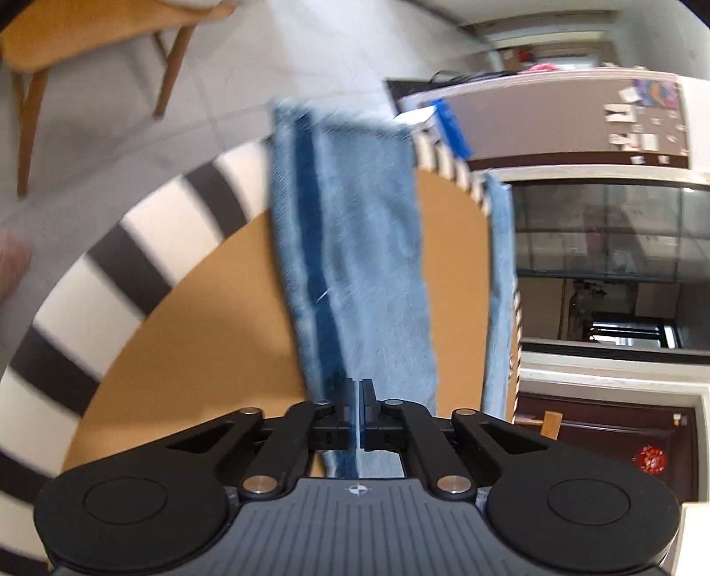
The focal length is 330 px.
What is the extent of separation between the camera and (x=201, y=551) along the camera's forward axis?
3.8 centimetres

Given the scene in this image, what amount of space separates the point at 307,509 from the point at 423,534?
22mm

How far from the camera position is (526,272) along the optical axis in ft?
6.793

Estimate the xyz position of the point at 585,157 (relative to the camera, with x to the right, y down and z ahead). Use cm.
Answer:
(124.4, -79.3, 134.6)

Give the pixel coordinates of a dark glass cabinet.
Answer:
(599, 231)

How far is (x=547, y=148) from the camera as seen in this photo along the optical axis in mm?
1443

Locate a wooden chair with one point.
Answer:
(88, 39)

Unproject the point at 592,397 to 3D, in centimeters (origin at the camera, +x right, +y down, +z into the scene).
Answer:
(178.7, 72.7, 196.3)

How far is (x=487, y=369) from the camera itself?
1.272ft

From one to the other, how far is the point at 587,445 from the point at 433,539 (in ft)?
8.359

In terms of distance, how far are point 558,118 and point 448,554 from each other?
1928 millimetres

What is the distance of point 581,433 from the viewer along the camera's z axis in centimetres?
183.7

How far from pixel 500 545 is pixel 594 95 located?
6.448 ft

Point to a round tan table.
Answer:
[191, 337]

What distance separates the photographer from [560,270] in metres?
1.956

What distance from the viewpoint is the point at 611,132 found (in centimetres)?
117.6

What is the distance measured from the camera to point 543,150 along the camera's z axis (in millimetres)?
1463
